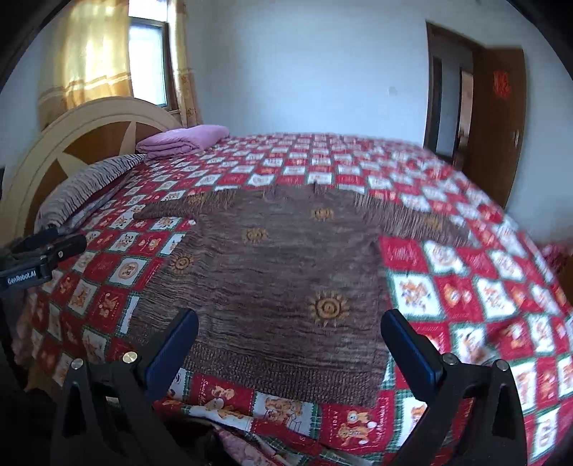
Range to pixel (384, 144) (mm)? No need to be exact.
Maybe 1164 millimeters.

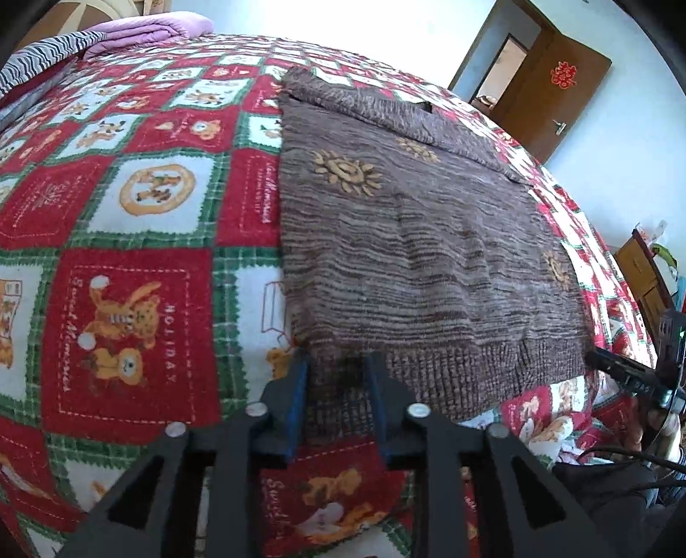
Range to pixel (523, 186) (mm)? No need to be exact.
Maybe 362 millimeters.

